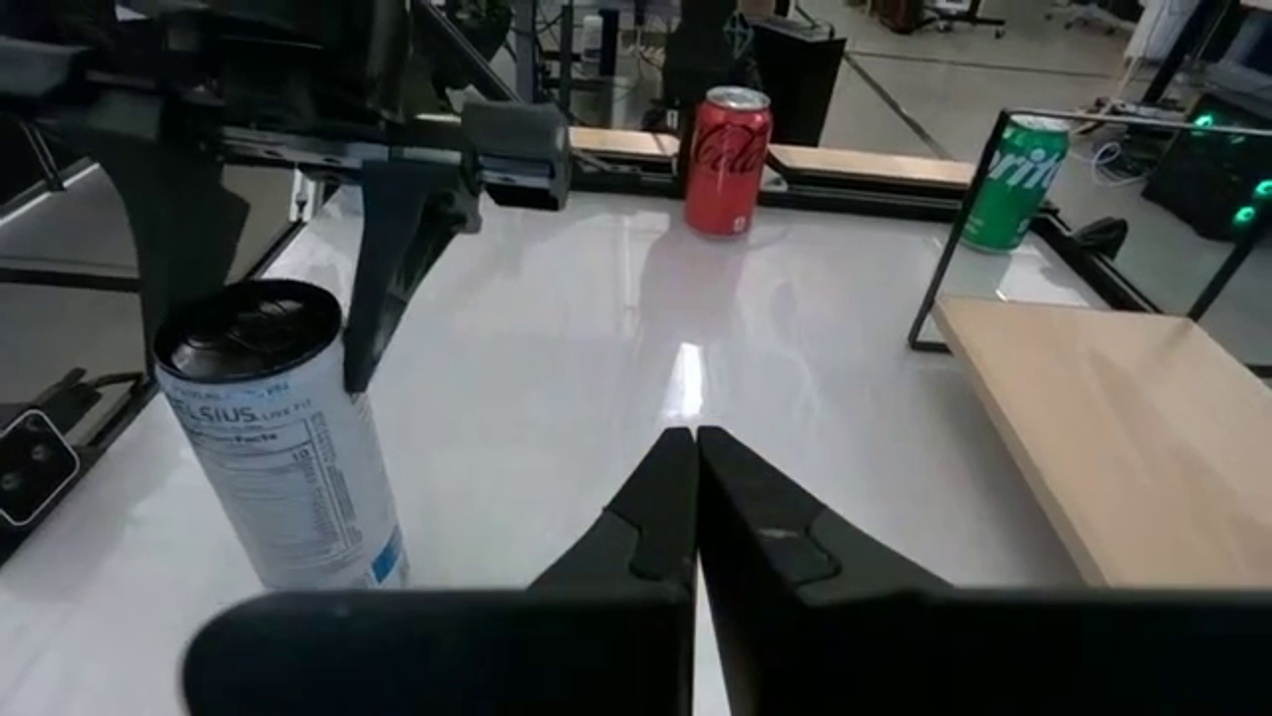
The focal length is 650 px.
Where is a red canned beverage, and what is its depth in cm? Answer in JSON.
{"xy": [736, 120], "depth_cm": 54.6}
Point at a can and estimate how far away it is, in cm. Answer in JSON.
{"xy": [249, 349], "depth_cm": 19.9}
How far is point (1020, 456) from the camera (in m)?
0.36
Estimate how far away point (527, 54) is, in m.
2.05
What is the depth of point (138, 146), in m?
0.19
